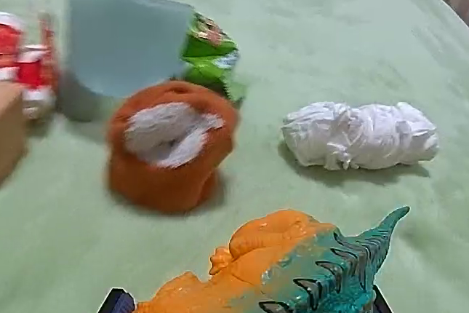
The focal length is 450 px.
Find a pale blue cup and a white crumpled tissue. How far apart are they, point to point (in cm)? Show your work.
Pale blue cup: pixel (120, 52), depth ≈ 19.2 cm
White crumpled tissue: pixel (360, 135), depth ≈ 22.2 cm
Gap in the image plane ≈ 12.0 cm
Depth gap = 22.2 - 19.2 = 3.0 cm
Distance = sqrt(gap in the image plane^2 + depth gap^2) = sqrt(12.0^2 + 3.0^2) = 12.4 cm
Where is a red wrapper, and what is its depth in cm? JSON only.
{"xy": [18, 55], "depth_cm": 19.8}
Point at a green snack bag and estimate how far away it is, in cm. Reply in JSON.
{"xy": [211, 52], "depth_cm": 21.2}
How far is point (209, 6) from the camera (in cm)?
37.5
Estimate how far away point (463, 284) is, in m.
0.207
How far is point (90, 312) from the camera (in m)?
0.146
